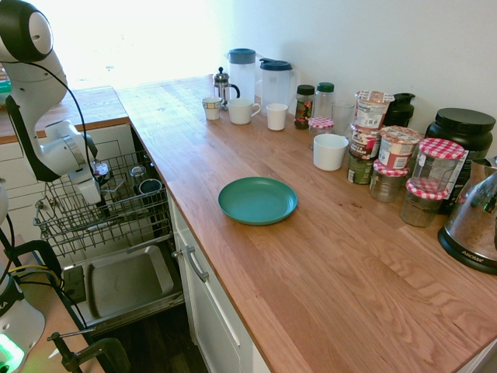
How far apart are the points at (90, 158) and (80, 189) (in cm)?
11.5
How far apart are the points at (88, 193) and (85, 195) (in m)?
0.013
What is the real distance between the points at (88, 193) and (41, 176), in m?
0.148
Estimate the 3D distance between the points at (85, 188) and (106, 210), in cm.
15.9
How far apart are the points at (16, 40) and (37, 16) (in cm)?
5.8
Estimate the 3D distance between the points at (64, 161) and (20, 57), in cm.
35.2
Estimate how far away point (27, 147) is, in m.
0.751
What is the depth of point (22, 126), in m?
0.713
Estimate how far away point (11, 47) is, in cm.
51.2
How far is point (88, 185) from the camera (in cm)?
93.0
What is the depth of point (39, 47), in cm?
53.9
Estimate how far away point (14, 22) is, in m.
0.496
